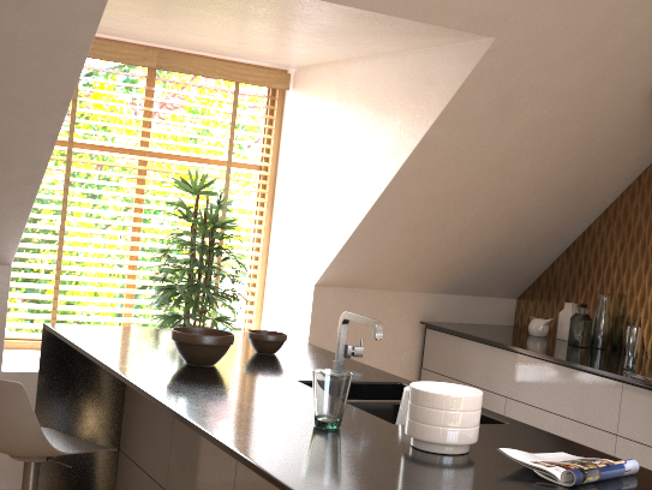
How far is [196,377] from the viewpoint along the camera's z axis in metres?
3.26

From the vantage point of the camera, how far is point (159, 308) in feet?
16.7

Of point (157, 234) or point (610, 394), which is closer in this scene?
point (610, 394)

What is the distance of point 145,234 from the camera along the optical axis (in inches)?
217

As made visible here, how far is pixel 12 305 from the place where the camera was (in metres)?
5.24

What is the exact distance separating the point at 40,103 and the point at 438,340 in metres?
2.46

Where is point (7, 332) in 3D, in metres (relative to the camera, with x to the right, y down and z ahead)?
(-1.56, 0.43, 5.34)

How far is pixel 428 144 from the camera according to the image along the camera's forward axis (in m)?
4.55

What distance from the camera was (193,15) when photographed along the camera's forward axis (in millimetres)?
4358

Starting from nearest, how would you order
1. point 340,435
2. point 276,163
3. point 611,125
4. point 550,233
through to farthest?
point 340,435 → point 611,125 → point 550,233 → point 276,163

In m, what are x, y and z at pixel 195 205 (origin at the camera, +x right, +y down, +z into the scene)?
(-0.63, -0.19, 5.19)

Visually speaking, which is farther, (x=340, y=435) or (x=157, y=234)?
(x=157, y=234)

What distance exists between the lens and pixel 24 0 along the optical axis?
11.5ft

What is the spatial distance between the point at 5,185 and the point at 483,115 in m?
1.95

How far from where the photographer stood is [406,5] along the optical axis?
3838 mm

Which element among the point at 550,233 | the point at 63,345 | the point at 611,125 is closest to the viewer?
the point at 63,345

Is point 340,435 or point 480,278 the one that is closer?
point 340,435

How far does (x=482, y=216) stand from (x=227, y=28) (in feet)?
4.94

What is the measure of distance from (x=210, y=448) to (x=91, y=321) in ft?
7.01

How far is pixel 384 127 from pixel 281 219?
3.70 ft

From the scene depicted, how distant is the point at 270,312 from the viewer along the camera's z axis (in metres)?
5.77

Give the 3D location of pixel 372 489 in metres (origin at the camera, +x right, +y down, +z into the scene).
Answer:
(0.10, 0.50, 2.15)

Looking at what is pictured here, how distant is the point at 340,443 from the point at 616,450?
206 cm
